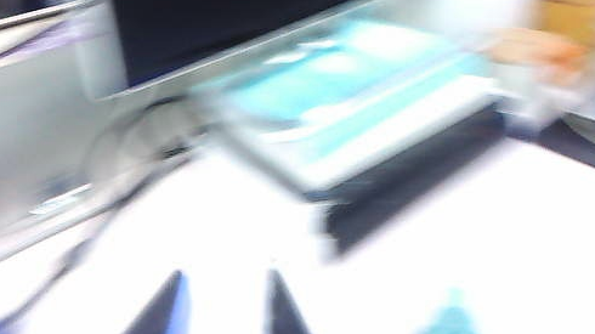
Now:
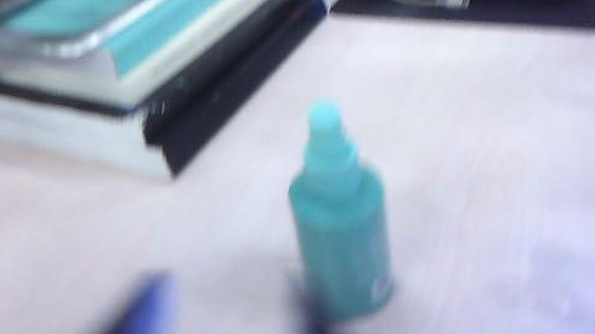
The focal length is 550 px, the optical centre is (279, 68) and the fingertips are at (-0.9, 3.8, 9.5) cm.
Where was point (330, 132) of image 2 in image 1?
[459, 315]
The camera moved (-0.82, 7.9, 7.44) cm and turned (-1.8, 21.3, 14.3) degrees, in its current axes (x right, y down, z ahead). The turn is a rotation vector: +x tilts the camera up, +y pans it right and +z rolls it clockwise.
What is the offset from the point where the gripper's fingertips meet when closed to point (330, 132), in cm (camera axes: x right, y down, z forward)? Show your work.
Match in image 1: (459, 315)
Lens distortion: small
With the camera's turn undone = (459, 315) rotated by (1.8, -21.3, -14.3) degrees = (298, 256)
Parallax in y = 256 − 132 = 124 px
Pixels from centre = 256 − 68 = 188 px
Depth = (focal length × move down − pixels from centre × move ahead) / parallax = (550 × 7.9 − 188 × 7.44) / 124 = (4345 − 1398.72) / 124 = 2946.28 / 124 = 23.8 cm
Right of the camera = (x − centre x) × depth / focal length = (330 − 279) × 23.8 / 550 = 2.2 cm
Down from the camera = (y − centre y) × depth / focal length = (132 − 68) × 23.8 / 550 = 2.8 cm
Offset = (right, down, depth) − fingertips = (2.2, 2.8, 23.8) − (-0.9, 3.8, 9.5) = (3.1, -1.0, 14.3) cm
Between the fingers? no
